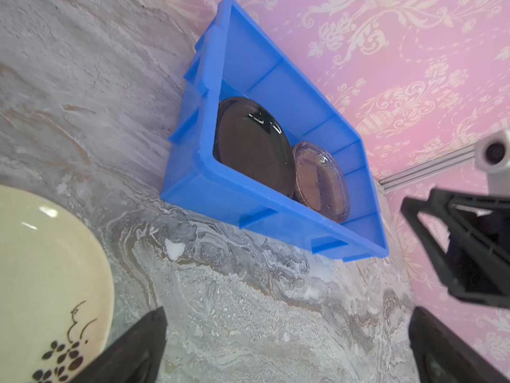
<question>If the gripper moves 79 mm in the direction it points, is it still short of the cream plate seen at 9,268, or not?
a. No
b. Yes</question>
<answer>a.</answer>
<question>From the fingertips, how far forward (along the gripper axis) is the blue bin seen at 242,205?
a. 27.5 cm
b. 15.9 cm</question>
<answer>b.</answer>
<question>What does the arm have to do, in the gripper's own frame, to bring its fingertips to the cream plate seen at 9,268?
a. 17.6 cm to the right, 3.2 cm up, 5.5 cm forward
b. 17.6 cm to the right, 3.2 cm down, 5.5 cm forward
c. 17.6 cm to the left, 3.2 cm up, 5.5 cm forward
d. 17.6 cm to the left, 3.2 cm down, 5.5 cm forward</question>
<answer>d.</answer>
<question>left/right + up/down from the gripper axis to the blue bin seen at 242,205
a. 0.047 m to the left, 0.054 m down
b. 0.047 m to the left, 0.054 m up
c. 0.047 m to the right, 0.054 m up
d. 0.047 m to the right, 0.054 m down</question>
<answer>a.</answer>
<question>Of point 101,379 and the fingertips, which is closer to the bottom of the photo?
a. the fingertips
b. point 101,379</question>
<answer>b.</answer>
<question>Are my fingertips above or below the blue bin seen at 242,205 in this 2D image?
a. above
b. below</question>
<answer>b.</answer>
